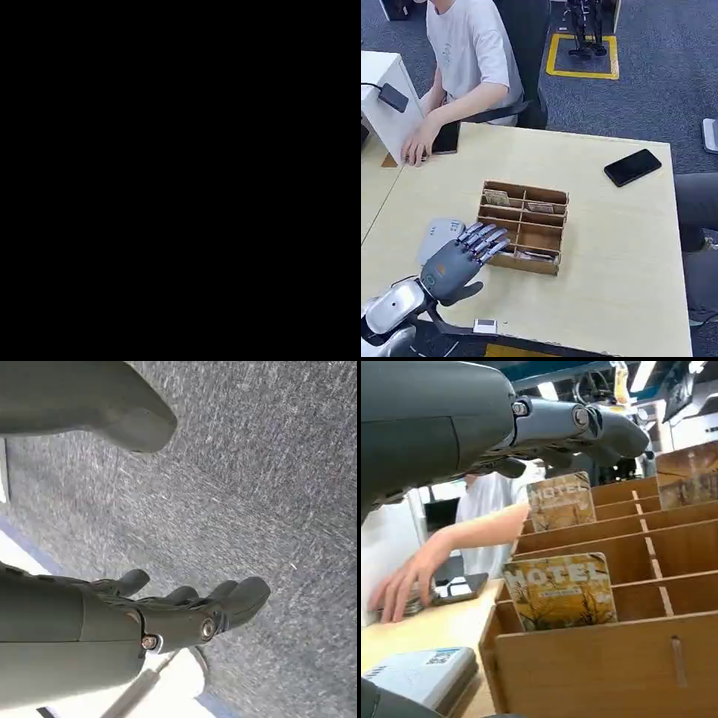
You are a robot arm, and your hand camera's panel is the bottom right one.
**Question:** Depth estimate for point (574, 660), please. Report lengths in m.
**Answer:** 0.164 metres

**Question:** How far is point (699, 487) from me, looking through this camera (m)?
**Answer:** 0.231 metres

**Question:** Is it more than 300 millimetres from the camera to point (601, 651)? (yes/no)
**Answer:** no

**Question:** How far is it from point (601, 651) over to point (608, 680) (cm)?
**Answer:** 1.7 centimetres

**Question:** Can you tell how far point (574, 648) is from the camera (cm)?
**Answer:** 16.3 centimetres

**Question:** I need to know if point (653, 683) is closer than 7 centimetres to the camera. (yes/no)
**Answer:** no

